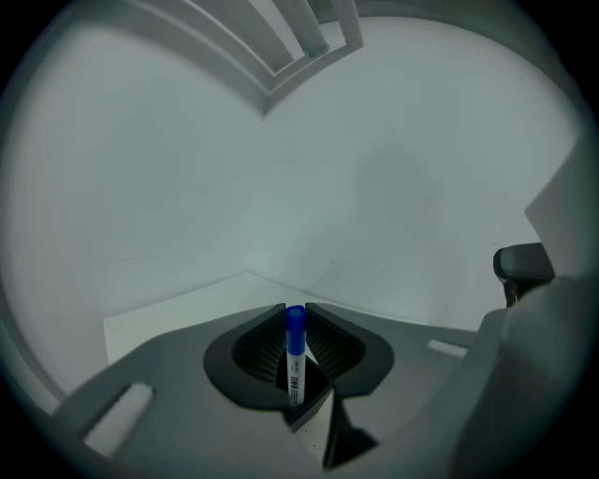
Which one is farther, camera-wise: point (x=255, y=294) or point (x=381, y=240)? Tell me briefly.
Point (x=255, y=294) is further away.
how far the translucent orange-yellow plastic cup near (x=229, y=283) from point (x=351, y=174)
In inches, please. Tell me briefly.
I can't see the translucent orange-yellow plastic cup here.
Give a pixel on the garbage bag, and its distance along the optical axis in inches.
I can't find the garbage bag in this picture.
